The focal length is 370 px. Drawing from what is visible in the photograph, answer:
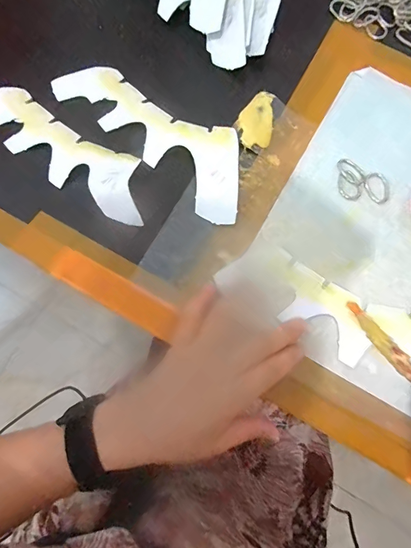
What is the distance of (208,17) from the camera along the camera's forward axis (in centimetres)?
35.0

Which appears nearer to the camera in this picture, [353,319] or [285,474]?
[353,319]

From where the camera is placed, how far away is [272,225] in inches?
12.95

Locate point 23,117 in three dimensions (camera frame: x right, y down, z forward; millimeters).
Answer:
(-178, -154, 366)

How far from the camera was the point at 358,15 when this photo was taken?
376 mm

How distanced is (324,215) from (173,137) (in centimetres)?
15.6

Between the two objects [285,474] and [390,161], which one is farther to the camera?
[285,474]

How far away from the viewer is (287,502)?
1.376 feet

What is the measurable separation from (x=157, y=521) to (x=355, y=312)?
0.252 m

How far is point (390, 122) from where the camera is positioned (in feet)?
1.144

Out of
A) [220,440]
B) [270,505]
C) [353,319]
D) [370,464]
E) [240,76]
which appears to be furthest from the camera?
[370,464]

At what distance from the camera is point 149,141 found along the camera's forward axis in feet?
1.143

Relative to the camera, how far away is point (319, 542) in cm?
38.9

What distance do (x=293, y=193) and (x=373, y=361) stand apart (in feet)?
0.516

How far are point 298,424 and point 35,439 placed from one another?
32.0 cm

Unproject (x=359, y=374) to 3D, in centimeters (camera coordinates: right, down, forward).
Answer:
(12.5, 8.1, 30.2)

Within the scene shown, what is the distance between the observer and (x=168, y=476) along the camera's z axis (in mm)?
380

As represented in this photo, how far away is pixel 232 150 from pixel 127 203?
10.7cm

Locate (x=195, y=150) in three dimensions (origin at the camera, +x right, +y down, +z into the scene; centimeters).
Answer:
(-0.9, -11.3, 34.1)

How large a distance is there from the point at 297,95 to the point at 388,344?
0.799 ft

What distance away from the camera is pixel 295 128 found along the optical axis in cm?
35.0

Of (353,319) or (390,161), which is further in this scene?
(390,161)

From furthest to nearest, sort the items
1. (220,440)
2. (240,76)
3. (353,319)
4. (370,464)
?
(370,464) → (240,76) → (353,319) → (220,440)
